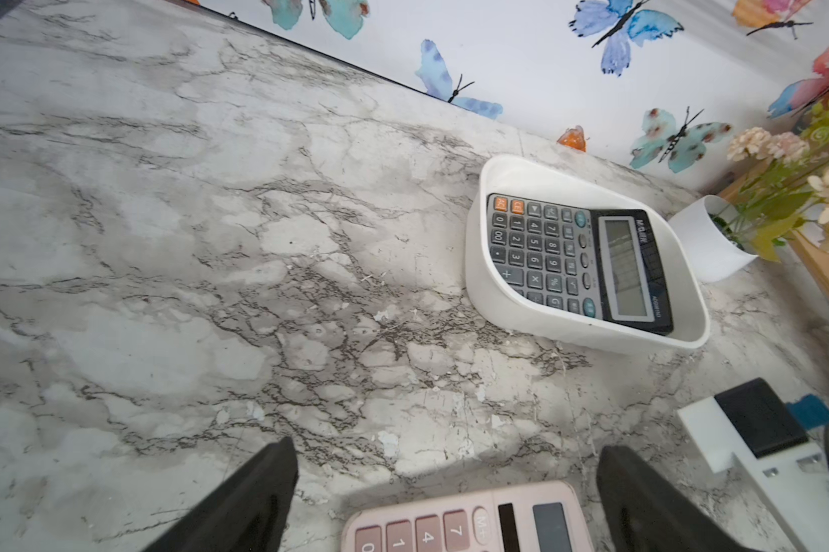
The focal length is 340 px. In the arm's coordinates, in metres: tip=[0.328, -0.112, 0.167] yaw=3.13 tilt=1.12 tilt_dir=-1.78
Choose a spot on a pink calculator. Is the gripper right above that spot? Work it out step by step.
Pink calculator: at (519, 523)
Going straight down, the gripper lands at: (356, 493)
Offset right in the image ≈ 0.102 m
Offset up in the image ≈ -0.015 m
Image right, in the arm's axes = (cos(yaw), sin(yaw)) = (cos(3.13), sin(3.13)) = (-1.000, 0.012)
Image up, in the arm's axes = (-sin(yaw), cos(yaw)) = (-0.012, -1.000)
Move = offset right × image right + offset up × image up = 0.102 × (-1.000, 0.012) + (-0.015) × (-0.012, -1.000) = (-0.102, 0.016) m
Goal = tip + move = (0.328, -0.112) + (-0.102, 0.016) = (0.226, -0.096) m
Distance to move = √((-0.102)² + 0.016²) = 0.103 m
Lined up (within 0.02 m)? 0.103 ≥ 0.02, so no
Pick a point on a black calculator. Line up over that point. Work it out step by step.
Black calculator: at (576, 258)
Going straight down, the gripper lands at: (356, 493)
Offset right in the image ≈ 0.180 m
Offset up in the image ≈ 0.185 m
Image right, in the arm's axes = (cos(yaw), sin(yaw)) = (cos(3.13), sin(3.13)) = (-1.000, 0.012)
Image up, in the arm's axes = (-sin(yaw), cos(yaw)) = (-0.012, -1.000)
Move = offset right × image right + offset up × image up = 0.180 × (-1.000, 0.012) + 0.185 × (-0.012, -1.000) = (-0.182, -0.183) m
Goal = tip + move = (0.328, -0.112) + (-0.182, -0.183) = (0.146, -0.295) m
Distance to move = √((-0.182)² + (-0.183)²) = 0.258 m
Lined up already (within 0.02 m)? 0.258 ≥ 0.02, so no
